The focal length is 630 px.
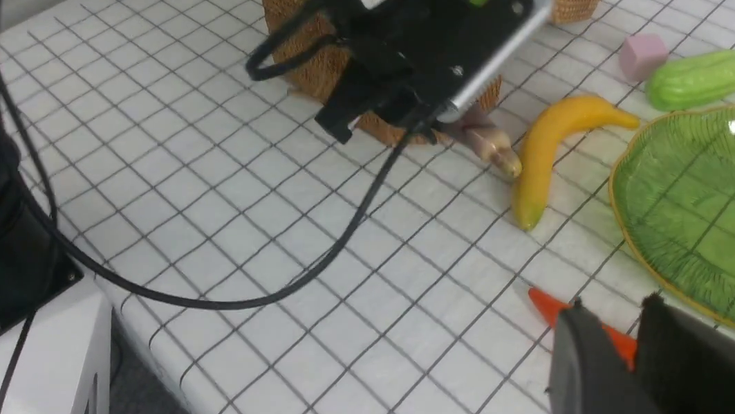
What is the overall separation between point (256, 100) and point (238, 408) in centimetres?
35.9

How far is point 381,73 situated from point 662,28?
513 mm

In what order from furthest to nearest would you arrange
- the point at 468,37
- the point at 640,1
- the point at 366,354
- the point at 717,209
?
the point at 640,1
the point at 717,209
the point at 366,354
the point at 468,37

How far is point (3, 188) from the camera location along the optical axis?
0.507m

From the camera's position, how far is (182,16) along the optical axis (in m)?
0.833

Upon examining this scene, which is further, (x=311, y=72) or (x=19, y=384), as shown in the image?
(x=311, y=72)

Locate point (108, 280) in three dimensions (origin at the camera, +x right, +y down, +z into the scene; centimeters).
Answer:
(-23.1, 6.6, 56.3)

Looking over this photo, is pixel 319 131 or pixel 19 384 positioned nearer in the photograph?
pixel 19 384

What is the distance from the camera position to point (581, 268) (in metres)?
0.538

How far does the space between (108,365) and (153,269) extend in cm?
11.4

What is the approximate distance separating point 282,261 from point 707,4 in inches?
23.90

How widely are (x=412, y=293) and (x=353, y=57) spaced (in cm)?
23.0

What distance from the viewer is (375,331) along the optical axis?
514mm

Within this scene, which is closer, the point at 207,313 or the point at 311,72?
the point at 207,313

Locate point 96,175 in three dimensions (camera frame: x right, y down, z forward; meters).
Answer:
(-0.281, -0.033, 0.656)

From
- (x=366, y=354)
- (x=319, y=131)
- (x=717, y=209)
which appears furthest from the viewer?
(x=319, y=131)

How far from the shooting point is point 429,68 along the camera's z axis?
35.2 cm

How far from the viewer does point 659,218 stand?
566 mm

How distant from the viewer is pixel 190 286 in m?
0.557

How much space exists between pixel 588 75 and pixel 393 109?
38.7 cm

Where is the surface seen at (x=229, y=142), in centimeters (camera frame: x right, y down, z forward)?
(-14.7, -6.9, 67.0)

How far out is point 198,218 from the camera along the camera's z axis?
0.606 metres

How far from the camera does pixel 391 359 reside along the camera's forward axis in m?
0.498
